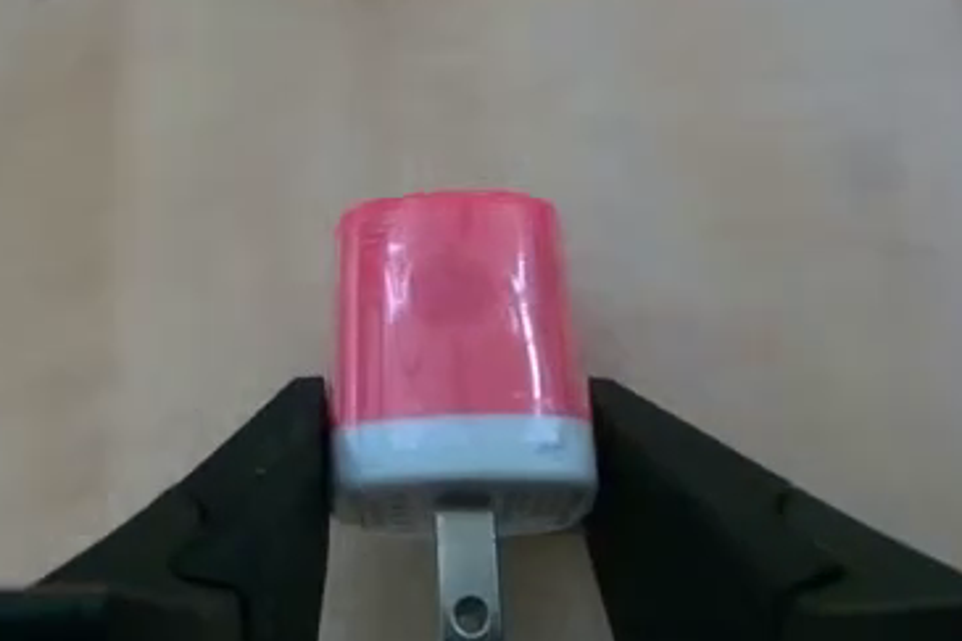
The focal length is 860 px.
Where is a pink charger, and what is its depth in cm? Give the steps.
Pixel: (462, 444)
Edge pixels: (332, 438), (590, 428)
Apparent size = sqrt((590 - 332)^2 + (438 - 428)^2) = 258 px
Real size: about 2.7 cm
Distance from the camera = focal length * real size / apparent size = 860 * 2.7 / 258 = 9.0 cm
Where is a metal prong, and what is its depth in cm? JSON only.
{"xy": [470, 579], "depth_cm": 8.6}
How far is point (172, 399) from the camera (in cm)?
13.2
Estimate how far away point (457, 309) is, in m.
0.092
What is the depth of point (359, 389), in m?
0.091
